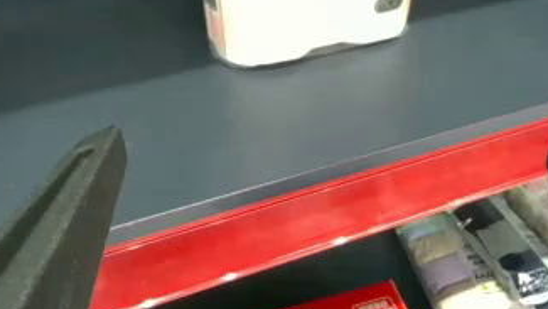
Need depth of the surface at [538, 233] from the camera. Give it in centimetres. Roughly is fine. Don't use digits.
Seventy-nine centimetres.
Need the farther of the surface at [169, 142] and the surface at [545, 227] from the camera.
The surface at [545, 227].
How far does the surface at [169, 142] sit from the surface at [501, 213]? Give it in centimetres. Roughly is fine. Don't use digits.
Fifty-eight centimetres.
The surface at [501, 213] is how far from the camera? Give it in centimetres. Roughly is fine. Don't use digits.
Seventy-seven centimetres.
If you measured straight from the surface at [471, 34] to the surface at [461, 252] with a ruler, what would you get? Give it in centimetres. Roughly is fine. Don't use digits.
Forty centimetres.
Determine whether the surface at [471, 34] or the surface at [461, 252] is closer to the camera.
The surface at [471, 34].
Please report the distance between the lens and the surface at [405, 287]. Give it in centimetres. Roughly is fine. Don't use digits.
Seventy-six centimetres.
